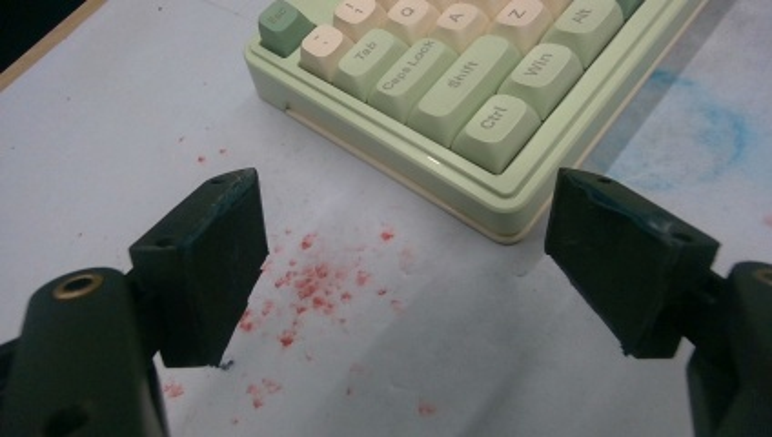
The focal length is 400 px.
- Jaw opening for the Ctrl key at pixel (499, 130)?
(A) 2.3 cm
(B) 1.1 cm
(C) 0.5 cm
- (A)
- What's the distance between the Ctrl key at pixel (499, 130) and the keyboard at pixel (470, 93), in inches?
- 0.7 in
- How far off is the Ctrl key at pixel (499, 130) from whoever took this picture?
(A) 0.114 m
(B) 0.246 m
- (A)
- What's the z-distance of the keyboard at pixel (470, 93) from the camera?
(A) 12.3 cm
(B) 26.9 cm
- (A)
